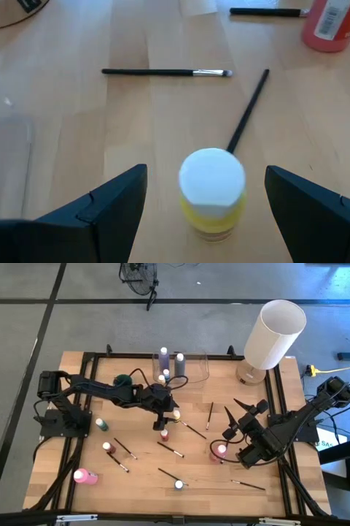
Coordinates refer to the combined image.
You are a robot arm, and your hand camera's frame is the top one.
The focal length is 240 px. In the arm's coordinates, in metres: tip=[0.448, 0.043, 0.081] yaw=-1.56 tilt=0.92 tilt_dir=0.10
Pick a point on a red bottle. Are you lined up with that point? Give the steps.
Red bottle: pixel (334, 21)
Spot straight below the gripper: (205, 174)
Gap right in the image ≈ 0.126 m
Gap up in the image ≈ 0.164 m
Image right, in the arm's axes = (cos(yaw), sin(yaw)) = (cos(-1.56), sin(-1.56)) = (0.011, -1.000)
Image up, in the arm's axes = (-sin(yaw), cos(yaw)) = (1.000, 0.011)
Move = gap right × image right + gap up × image up = 0.126 × (0.011, -1.000) + 0.164 × (1.000, 0.011) = (0.165, -0.124) m
Goal = tip + move = (0.448, 0.043) + (0.165, -0.124) = (0.613, -0.081) m
Length of the move = √(0.165² + (-0.124)²) = 0.206 m
Lined up (within 0.02 m)? 0.206 ≥ 0.02, so no
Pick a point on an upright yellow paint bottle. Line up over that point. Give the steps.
Upright yellow paint bottle: pixel (211, 191)
Spot straight below the gripper: (205, 174)
Gap right in the image ≈ 0.003 m
Gap up in the image ≈ -0.012 m
Image right, in the arm's axes = (cos(yaw), sin(yaw)) = (cos(-1.56), sin(-1.56)) = (0.011, -1.000)
Image up, in the arm's axes = (-sin(yaw), cos(yaw)) = (1.000, 0.011)
Move = gap right × image right + gap up × image up = 0.003 × (0.011, -1.000) + (-0.012) × (1.000, 0.011) = (-0.012, -0.003) m
Goal = tip + move = (0.448, 0.043) + (-0.012, -0.003) = (0.436, 0.040) m
Length of the move = √((-0.012)² + (-0.003)²) = 0.012 m
Lined up before the move (within 0.02 m)? 0.012 < 0.02, so yes
